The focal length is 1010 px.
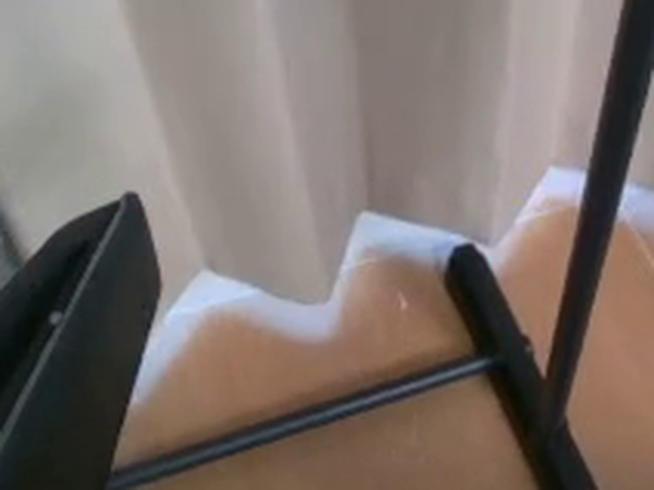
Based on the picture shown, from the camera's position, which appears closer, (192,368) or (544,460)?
(544,460)

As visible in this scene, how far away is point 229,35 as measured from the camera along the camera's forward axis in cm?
68.0

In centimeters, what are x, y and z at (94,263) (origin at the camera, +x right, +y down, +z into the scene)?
(-4.3, 0.3, 19.8)

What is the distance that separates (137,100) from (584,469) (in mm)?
462

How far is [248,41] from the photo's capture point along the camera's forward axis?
67.9 centimetres

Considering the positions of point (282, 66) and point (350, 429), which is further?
point (350, 429)

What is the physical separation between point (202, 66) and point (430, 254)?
0.364 meters

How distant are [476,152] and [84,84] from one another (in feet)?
1.093

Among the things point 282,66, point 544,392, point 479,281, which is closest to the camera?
point 282,66

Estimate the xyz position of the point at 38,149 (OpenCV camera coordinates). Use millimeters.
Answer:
(-188, -63, 698)

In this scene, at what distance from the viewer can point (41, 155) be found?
2.305ft

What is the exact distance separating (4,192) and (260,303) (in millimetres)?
341

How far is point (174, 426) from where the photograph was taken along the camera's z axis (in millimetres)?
924

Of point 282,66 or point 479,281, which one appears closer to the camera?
point 282,66

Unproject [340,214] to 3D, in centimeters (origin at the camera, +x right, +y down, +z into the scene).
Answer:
(1.5, -2.8, 91.7)

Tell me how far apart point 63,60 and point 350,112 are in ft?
0.837

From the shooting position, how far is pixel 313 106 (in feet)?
2.538

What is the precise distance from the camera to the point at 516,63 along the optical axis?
0.788 metres

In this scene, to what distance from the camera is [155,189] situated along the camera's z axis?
0.833 meters

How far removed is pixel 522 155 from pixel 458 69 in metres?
0.151

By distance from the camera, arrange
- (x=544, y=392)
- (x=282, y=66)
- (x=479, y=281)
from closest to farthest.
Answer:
1. (x=282, y=66)
2. (x=544, y=392)
3. (x=479, y=281)

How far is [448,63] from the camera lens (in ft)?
2.615

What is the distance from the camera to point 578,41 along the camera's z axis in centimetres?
89.2
